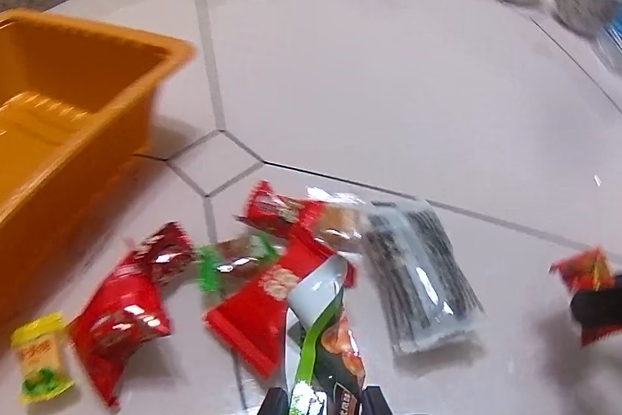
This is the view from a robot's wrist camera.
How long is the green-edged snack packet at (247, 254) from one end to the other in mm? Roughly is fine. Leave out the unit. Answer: 41
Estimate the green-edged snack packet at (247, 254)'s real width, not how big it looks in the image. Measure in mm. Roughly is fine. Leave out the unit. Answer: 22
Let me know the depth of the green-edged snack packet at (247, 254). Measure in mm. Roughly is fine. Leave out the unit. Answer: 240
